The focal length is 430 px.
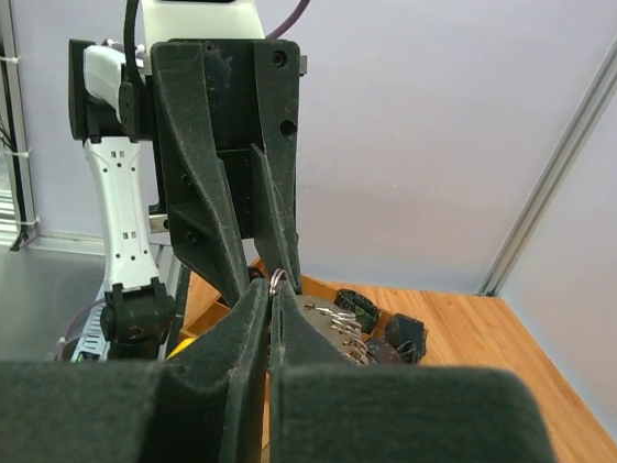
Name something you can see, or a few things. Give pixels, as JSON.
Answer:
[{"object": "small silver ring", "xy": [277, 279]}]

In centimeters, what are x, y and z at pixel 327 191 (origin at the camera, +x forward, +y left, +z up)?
(86.5, -3.7, 7.9)

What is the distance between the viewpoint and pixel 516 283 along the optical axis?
3.229 feet

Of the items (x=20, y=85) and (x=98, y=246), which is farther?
(x=98, y=246)

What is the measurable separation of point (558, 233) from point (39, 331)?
3.164 ft

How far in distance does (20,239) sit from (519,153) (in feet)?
3.249

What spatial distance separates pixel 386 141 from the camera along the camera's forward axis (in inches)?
32.57

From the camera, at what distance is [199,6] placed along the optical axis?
195mm

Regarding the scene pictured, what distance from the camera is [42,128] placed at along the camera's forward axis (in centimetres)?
71.5

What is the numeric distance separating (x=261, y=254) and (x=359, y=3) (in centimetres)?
62.4

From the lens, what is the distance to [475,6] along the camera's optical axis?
2.370 ft

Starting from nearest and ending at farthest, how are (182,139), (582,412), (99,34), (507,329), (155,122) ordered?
(182,139) → (155,122) → (99,34) → (582,412) → (507,329)

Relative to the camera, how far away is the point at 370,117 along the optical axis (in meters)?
0.798

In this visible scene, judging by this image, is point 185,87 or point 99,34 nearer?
point 185,87

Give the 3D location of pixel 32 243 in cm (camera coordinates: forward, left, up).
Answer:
(78.8, 52.6, -2.3)

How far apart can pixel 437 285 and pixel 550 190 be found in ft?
1.040

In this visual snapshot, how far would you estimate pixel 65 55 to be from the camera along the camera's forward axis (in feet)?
2.177

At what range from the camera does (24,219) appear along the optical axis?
77.9cm
